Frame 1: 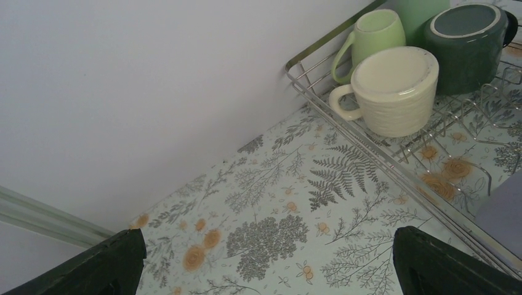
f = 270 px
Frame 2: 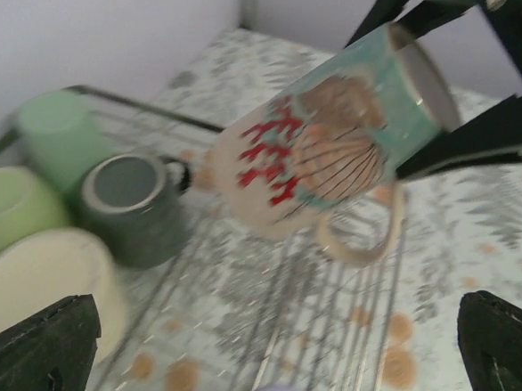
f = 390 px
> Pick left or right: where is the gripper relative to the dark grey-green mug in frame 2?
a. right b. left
a. right
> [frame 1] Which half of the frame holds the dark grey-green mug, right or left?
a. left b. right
b. right
